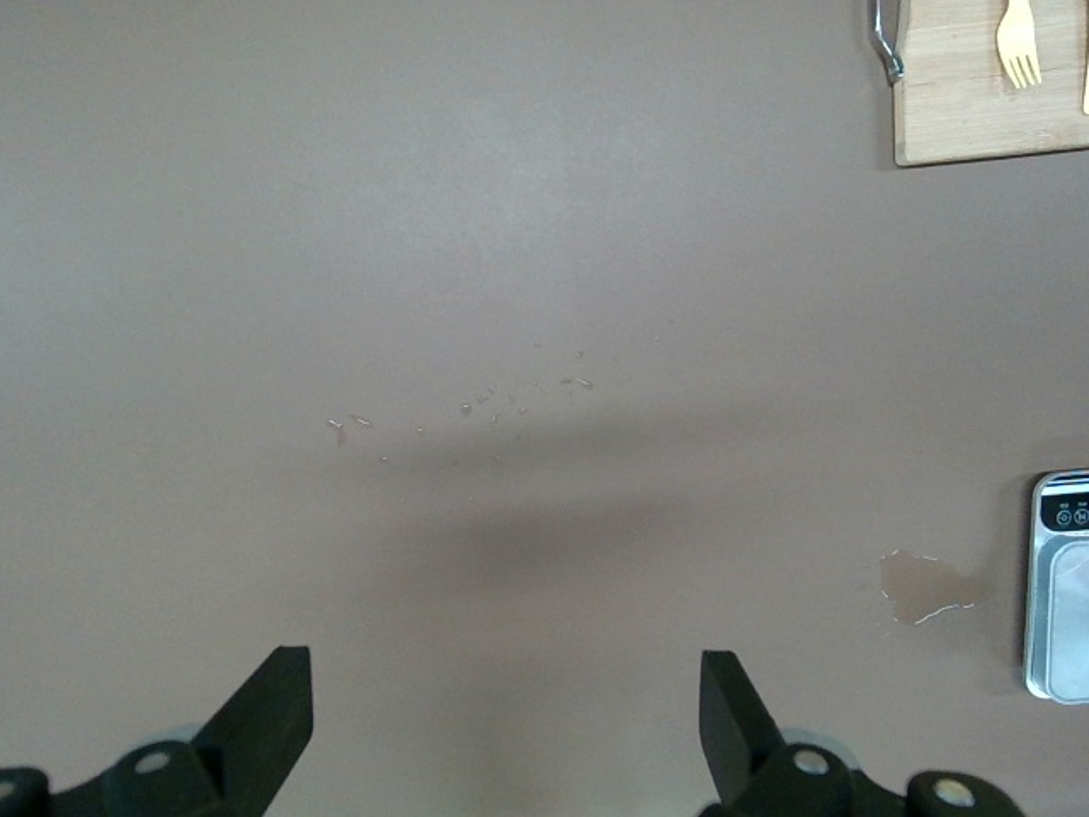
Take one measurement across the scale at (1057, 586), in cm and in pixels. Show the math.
Physical size ≈ 19.5 cm
Opposite edges: (1055, 474), (1055, 702)
Size in the image = 702 − 474 = 228 px
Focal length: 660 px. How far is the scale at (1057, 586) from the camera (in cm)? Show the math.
Depth = focal length × physical size ÷ size in the image = 660 × 19.5 ÷ 228 = 56.4 cm
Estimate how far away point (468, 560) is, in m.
0.558
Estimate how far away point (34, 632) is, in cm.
56.8
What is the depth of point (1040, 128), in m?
0.484
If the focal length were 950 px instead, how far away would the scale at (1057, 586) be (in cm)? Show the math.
Depth = focal length × physical size ÷ size in the image = 950 × 19.5 ÷ 228 = 81.2 cm
